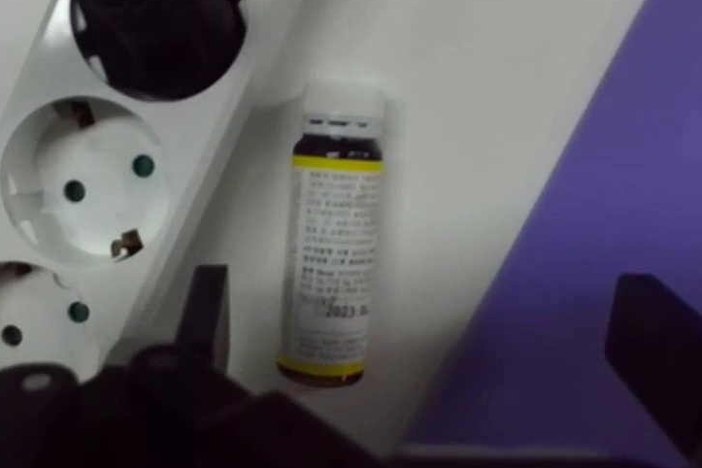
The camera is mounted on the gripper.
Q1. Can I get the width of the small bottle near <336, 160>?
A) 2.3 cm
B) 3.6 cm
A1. A

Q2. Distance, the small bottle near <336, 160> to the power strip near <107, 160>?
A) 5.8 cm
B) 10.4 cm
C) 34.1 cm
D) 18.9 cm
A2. A

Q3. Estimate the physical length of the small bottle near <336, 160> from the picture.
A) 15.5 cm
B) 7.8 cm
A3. B

